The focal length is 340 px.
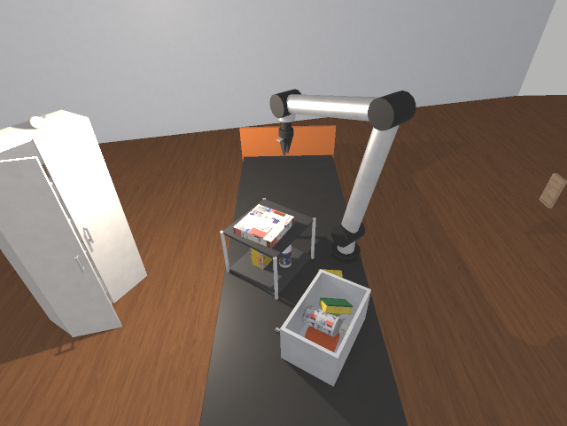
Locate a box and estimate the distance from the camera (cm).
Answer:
(264, 225), 135.0 cm

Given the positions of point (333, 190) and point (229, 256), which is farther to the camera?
point (333, 190)

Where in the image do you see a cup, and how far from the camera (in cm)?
(322, 338), 116.0 cm

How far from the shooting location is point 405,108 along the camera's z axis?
105.0 cm

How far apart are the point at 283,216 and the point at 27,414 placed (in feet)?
5.19

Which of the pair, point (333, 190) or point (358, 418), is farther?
point (333, 190)

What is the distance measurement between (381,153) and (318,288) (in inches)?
21.86

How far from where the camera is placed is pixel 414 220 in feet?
9.15

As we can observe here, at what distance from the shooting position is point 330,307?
1162mm

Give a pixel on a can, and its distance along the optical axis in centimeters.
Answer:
(322, 320), 114.2 centimeters

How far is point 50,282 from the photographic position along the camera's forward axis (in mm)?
1704

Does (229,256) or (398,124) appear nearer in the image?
(398,124)

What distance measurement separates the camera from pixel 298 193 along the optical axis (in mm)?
2004

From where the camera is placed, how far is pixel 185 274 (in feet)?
7.70

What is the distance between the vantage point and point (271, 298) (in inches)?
54.81

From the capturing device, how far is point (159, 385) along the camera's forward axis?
1.74 m

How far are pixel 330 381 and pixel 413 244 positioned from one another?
1708mm

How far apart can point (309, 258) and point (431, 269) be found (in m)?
1.22

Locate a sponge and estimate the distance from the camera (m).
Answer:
(335, 305), 1.165 m

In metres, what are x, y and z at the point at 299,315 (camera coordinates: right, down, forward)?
(0.054, 0.358, 1.183)

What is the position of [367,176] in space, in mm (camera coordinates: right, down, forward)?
(307, -135, 1240)
